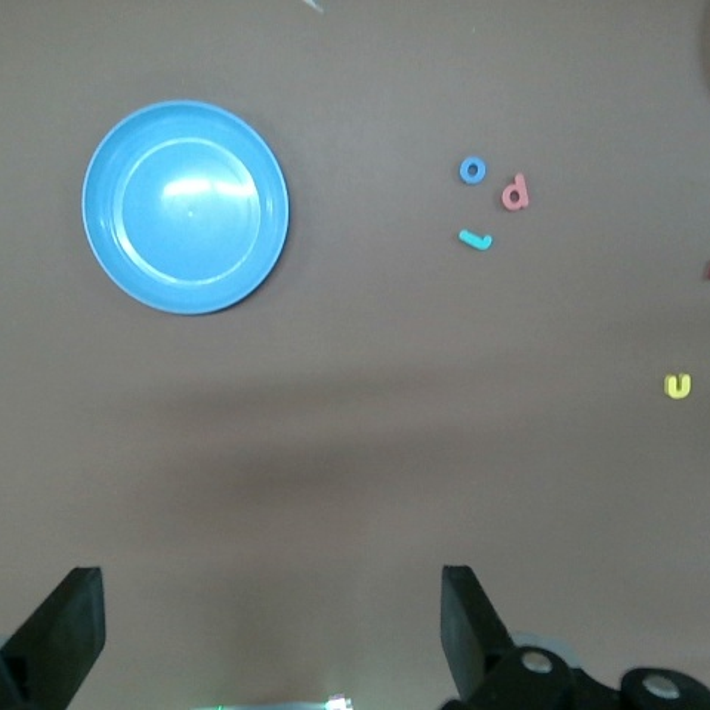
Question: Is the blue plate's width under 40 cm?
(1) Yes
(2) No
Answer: (1) Yes

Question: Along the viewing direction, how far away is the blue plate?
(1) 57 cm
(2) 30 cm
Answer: (1) 57 cm

